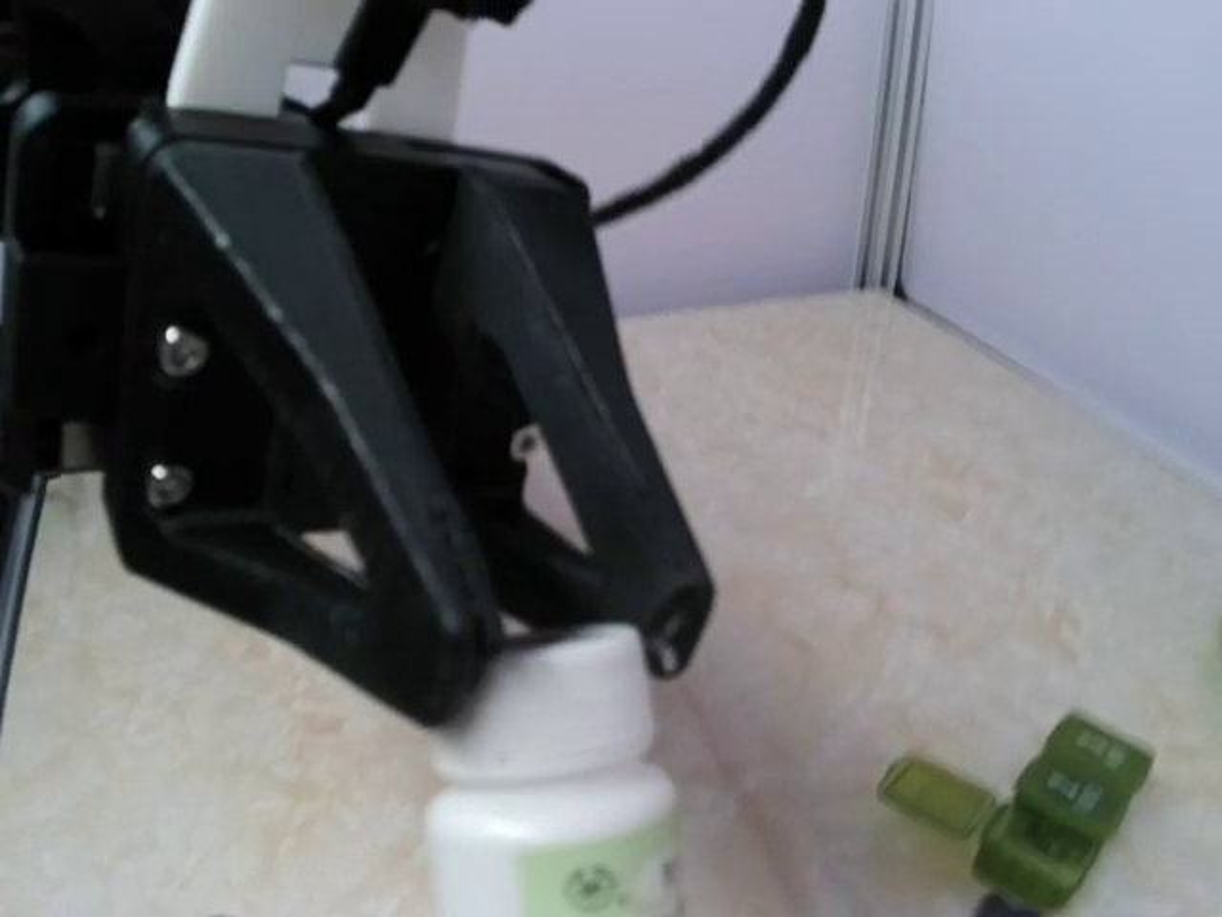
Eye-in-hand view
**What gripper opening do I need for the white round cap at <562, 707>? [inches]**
0.5 inches

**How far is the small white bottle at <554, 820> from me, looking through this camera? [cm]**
9.5 centimeters

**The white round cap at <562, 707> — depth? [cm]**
9.8 centimeters

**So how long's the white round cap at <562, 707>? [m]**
0.024 meters

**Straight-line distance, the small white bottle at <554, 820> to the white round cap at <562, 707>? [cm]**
1.2 centimeters

